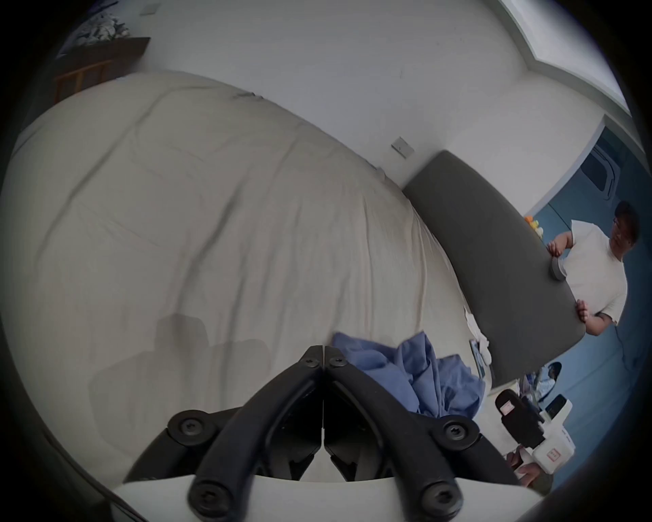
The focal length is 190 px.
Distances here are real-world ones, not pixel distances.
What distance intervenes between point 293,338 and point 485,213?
1114mm

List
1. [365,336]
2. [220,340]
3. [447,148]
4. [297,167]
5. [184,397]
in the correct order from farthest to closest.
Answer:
[447,148], [297,167], [365,336], [220,340], [184,397]

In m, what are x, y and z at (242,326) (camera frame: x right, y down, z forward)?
(-0.090, 0.070, 0.189)

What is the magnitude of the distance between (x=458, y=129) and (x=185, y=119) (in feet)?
5.41

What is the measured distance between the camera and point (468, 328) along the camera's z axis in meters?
0.63

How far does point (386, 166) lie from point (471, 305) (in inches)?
43.46

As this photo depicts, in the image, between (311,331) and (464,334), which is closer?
(311,331)

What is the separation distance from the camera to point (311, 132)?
2.790 ft

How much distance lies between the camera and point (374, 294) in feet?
1.19

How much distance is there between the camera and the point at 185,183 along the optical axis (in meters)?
0.24

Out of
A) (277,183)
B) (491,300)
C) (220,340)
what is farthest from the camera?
(491,300)

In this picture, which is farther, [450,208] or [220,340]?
[450,208]

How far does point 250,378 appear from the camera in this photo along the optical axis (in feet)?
0.53

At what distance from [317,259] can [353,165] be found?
75.9cm

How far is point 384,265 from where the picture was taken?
455 millimetres

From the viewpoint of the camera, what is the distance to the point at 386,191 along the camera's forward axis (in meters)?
0.97

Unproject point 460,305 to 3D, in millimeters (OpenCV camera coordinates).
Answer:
(576, 186, 690)

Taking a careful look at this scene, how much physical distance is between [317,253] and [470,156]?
55.53 inches

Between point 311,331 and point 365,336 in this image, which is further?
point 365,336

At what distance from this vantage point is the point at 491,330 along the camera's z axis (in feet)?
2.07

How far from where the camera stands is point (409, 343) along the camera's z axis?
266 millimetres

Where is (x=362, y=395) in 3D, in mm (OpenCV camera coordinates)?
(13, 47, 57)

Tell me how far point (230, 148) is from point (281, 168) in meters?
0.14
